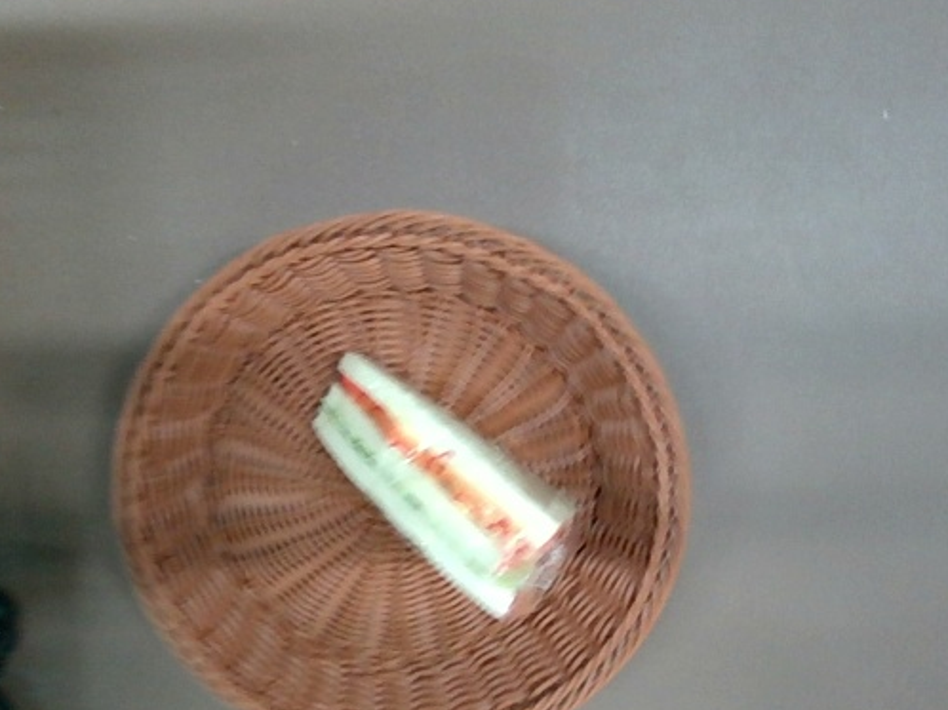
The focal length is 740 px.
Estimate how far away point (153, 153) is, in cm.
39.2
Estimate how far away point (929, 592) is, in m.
0.438
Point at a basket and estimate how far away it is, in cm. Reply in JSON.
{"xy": [206, 543], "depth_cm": 41.8}
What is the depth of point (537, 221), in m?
0.394
